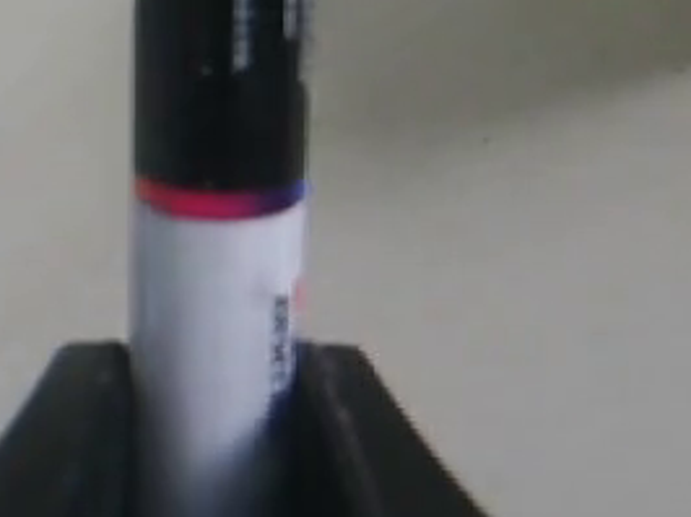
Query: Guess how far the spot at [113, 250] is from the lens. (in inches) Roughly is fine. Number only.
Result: 11
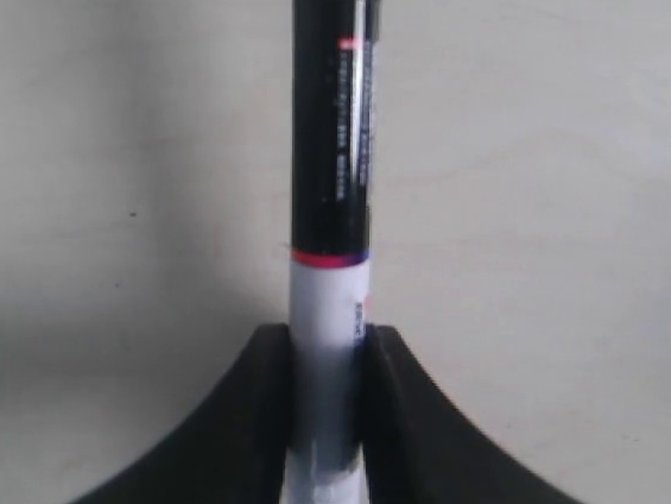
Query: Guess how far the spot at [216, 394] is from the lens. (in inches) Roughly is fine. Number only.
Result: 4
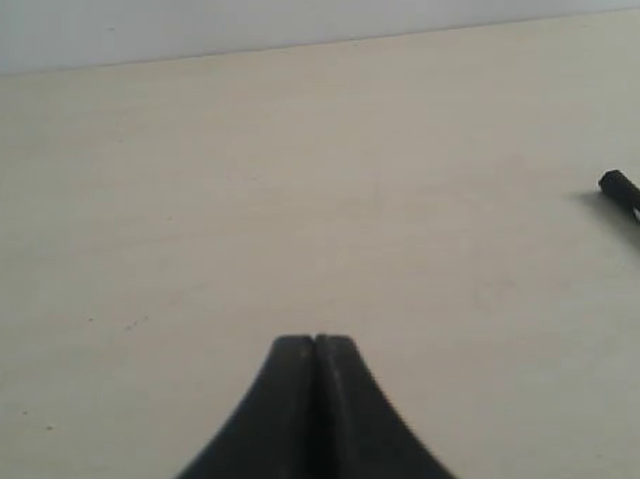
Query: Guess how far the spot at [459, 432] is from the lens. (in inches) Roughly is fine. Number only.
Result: 12
